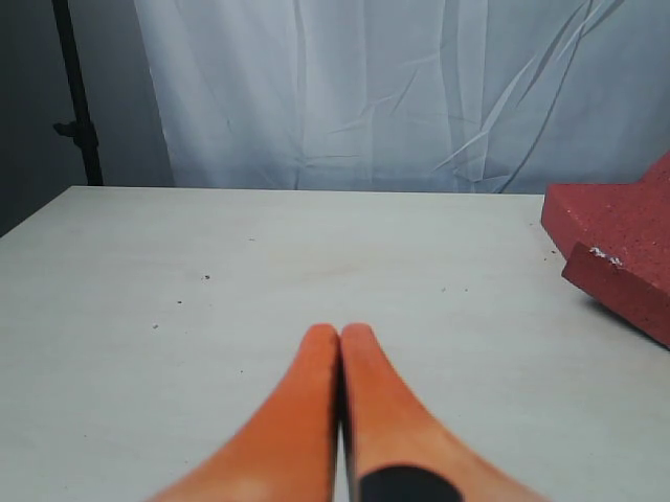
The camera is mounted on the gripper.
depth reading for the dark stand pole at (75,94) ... 71.0cm
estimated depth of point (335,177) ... 74.2cm
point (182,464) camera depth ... 32.0cm
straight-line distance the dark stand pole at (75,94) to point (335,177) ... 37.2cm
